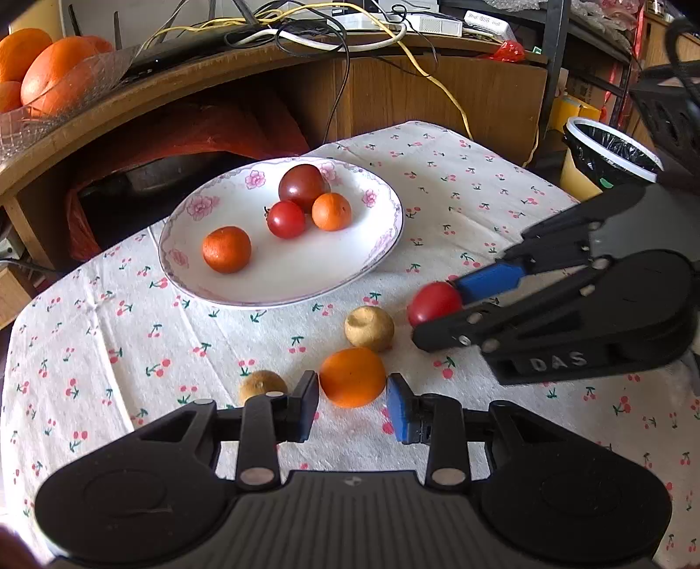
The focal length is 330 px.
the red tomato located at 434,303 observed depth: 7 inches
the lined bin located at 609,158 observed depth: 15 inches
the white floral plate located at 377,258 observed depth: 8 inches
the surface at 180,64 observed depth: 10 inches
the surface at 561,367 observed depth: 4 inches
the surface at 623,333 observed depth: 3 inches
